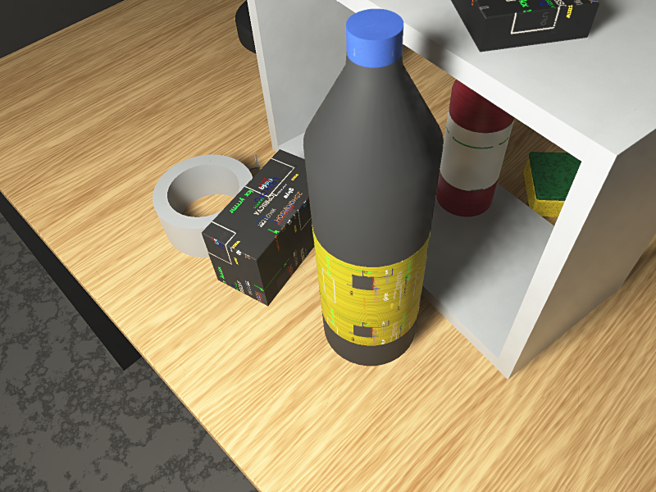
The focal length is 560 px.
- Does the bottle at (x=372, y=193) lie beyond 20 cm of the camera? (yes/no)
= Yes.
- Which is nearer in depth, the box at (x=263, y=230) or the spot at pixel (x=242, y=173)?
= box at (x=263, y=230)
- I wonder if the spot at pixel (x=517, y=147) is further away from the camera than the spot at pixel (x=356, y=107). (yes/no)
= Yes.
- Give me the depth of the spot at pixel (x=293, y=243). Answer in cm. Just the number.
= 54.7
